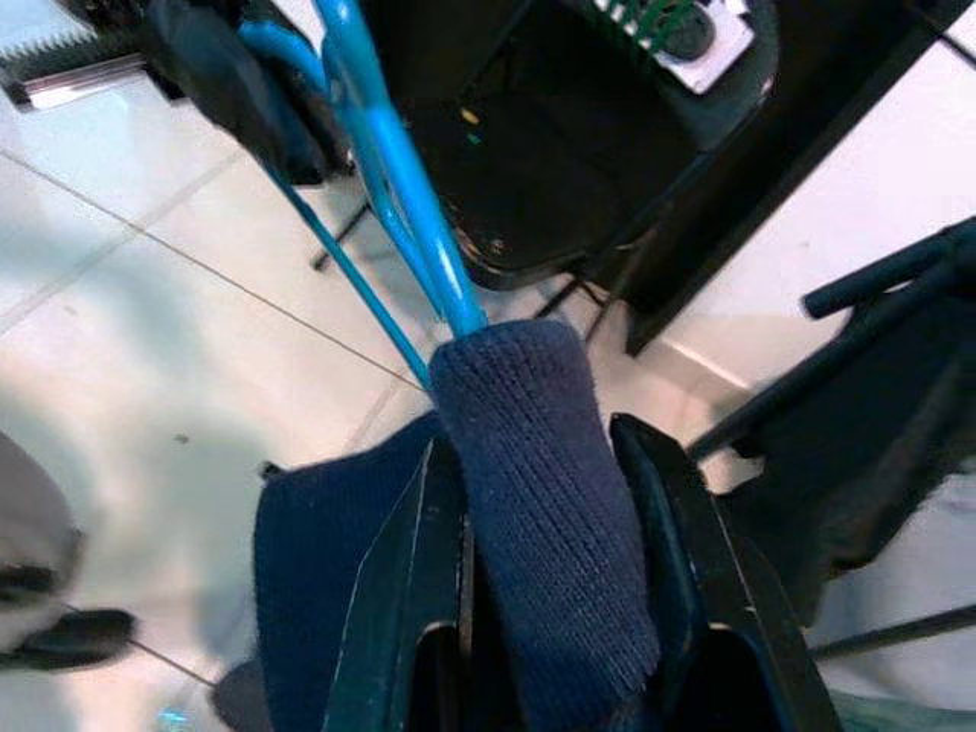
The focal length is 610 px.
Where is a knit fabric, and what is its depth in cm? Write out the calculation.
Location: (554, 517)
Opposite edges: (479, 550), (633, 506)
Size in pixels = sqrt((633 - 479)^2 + (550 - 506)^2) = 160 px
Real size: about 2.0 cm
Depth = focal length * real size / size in pixels = 610 * 2.0 / 160 = 7.6 cm
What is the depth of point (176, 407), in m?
0.850
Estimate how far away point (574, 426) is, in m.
0.074
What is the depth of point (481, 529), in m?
0.074
